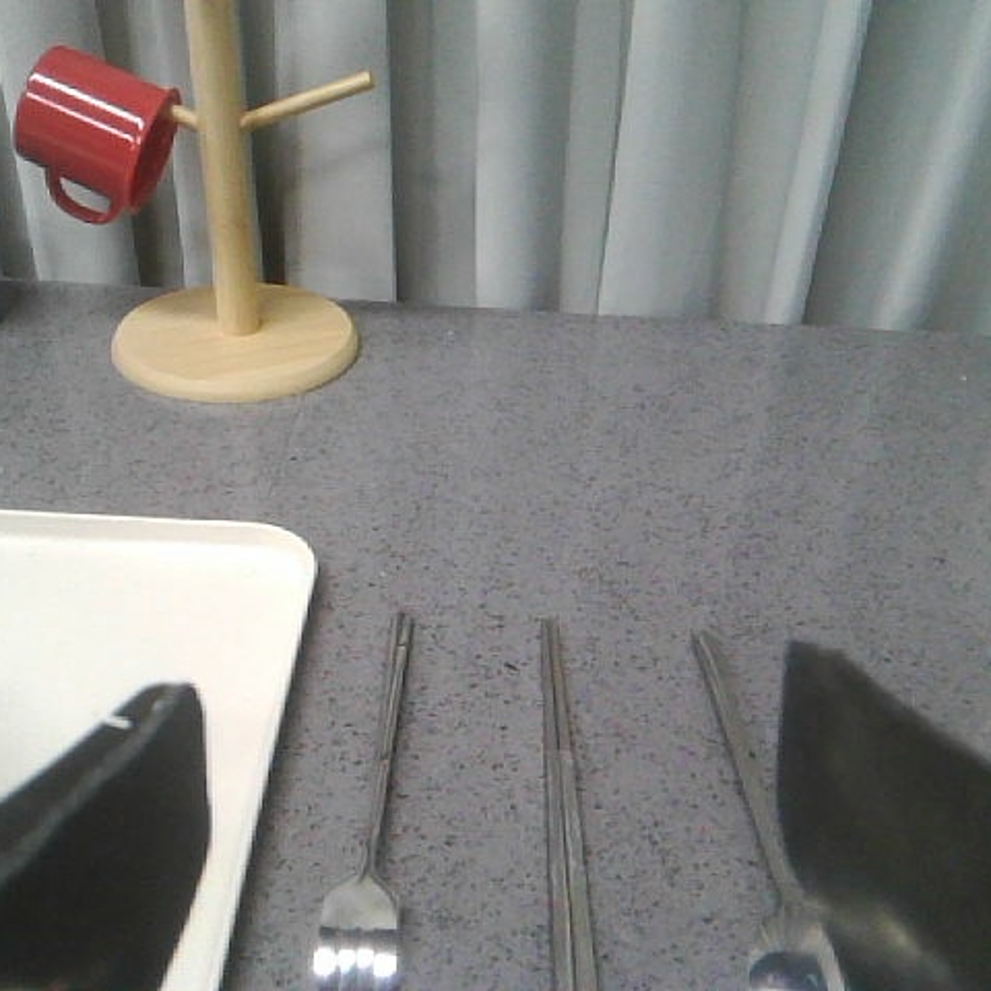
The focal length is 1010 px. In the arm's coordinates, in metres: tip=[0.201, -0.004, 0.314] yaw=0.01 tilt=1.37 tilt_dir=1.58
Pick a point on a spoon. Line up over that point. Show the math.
Spoon: at (791, 958)
Where the gripper would land: below the image
Error right in the image ≈ 0.094 m
Error up in the image ≈ 0.109 m
Image right, in the arm's axes = (cos(yaw), sin(yaw)) = (cos(0.01), sin(0.01)) = (1.000, 0.010)
Image up, in the arm's axes = (-sin(yaw), cos(yaw)) = (-0.010, 1.000)
Move = error right × image right + error up × image up = 0.094 × (1.000, 0.010) + 0.109 × (-0.010, 1.000) = (0.093, 0.110) m
Goal = tip + move = (0.201, -0.004) + (0.093, 0.110) = (0.294, 0.106) m
Length of the move = √(0.093² + 0.110²) = 0.144 m
Lined up to begin with (within 0.02 m)? 0.144 ≥ 0.02, so no
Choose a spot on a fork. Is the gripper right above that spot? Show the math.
Fork: at (356, 954)
Where the gripper would land: below the image
Error right in the image ≈ -0.042 m
Error up in the image ≈ 0.104 m
Image right, in the arm's axes = (cos(yaw), sin(yaw)) = (cos(0.01), sin(0.01)) = (1.000, 0.010)
Image up, in the arm's axes = (-sin(yaw), cos(yaw)) = (-0.010, 1.000)
Move = error right × image right + error up × image up = -0.042 × (1.000, 0.010) + 0.104 × (-0.010, 1.000) = (-0.043, 0.104) m
Goal = tip + move = (0.201, -0.004) + (-0.043, 0.104) = (0.158, 0.100) m
Length of the move = √((-0.043)² + 0.104²) = 0.113 m
Lined up (within 0.02 m)? 0.113 ≥ 0.02, so no
